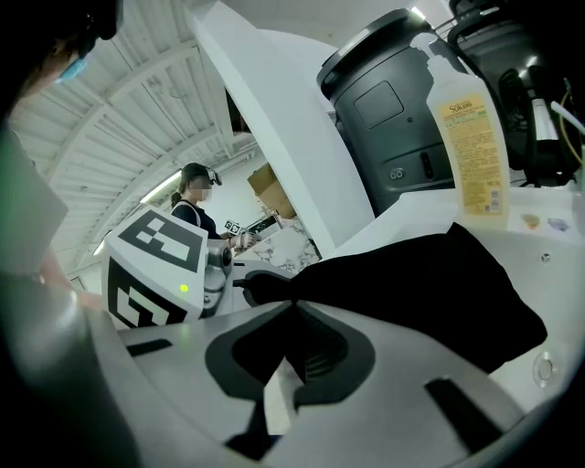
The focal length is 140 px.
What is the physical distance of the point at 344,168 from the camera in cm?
48.5

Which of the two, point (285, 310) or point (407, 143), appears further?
point (407, 143)

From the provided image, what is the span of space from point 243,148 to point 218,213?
5.984 ft

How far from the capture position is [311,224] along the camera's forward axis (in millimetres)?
606

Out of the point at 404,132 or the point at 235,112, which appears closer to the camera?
the point at 404,132

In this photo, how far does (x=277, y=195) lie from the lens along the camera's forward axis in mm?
1641

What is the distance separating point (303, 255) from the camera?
81.8cm

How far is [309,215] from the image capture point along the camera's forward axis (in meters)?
0.57

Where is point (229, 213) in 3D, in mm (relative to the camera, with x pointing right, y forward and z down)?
(-1728, 3452, -528)

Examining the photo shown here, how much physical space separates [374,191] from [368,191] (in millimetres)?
29

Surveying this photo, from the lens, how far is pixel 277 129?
1.311 feet

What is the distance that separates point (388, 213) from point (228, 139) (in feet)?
10.93

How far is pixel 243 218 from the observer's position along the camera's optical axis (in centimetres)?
353.2

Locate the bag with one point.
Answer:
(430, 283)

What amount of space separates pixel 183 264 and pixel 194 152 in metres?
3.53

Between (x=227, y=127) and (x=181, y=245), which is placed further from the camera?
(x=227, y=127)

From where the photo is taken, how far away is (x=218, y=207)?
337.3cm

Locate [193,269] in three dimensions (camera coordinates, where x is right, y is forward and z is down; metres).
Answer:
(-0.064, 0.074, 0.023)
